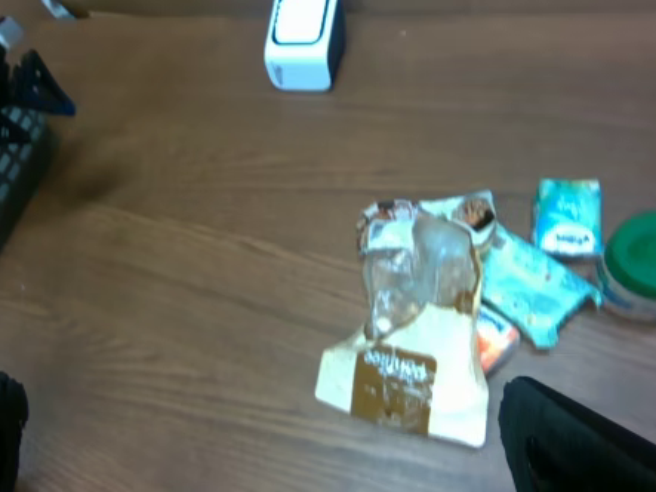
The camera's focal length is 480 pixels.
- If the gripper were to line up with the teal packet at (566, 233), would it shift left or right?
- Right.
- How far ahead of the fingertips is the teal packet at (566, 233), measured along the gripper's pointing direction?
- About 12.8 inches.
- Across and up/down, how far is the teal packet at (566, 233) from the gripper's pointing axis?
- Right by 10.6 inches, down by 4.7 inches.
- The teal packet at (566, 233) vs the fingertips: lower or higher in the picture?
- Higher.
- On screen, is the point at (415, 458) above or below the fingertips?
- Below.
